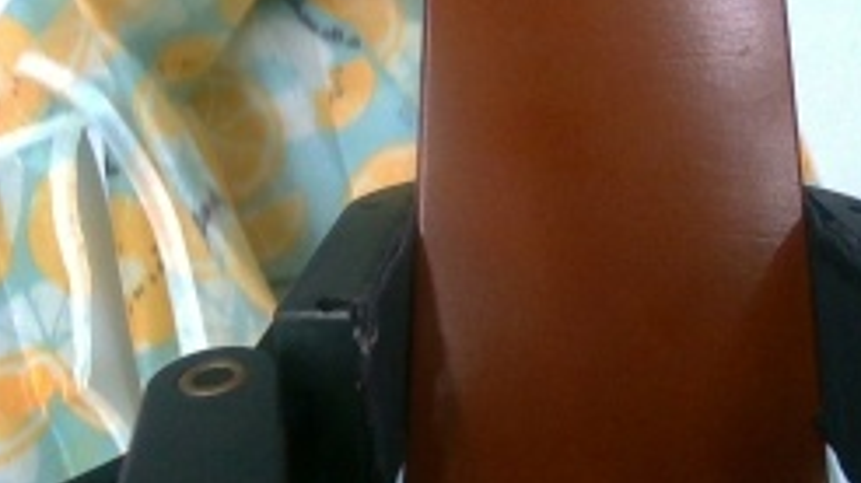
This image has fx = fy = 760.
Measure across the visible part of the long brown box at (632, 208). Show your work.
Actual size ≈ 4.4 cm
Opposite edges: (421, 208), (799, 208)
Size in pixels = 799 − 421 = 378 px
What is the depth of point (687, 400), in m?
0.08
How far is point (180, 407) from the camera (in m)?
0.06
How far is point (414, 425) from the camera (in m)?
0.08
